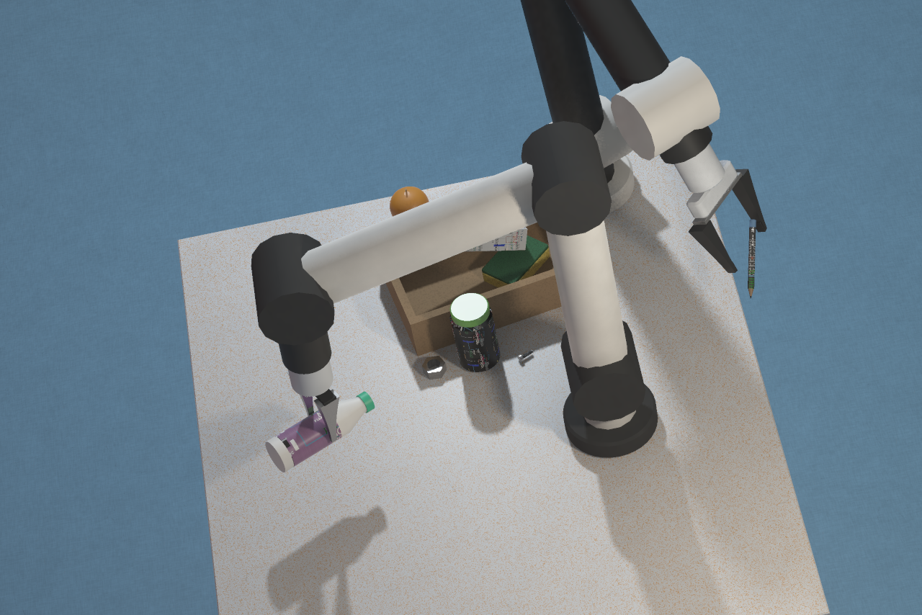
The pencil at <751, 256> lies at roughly 4.30m from the camera.
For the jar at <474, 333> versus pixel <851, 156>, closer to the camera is the jar at <474, 333>.
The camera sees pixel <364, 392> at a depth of 4.33m.
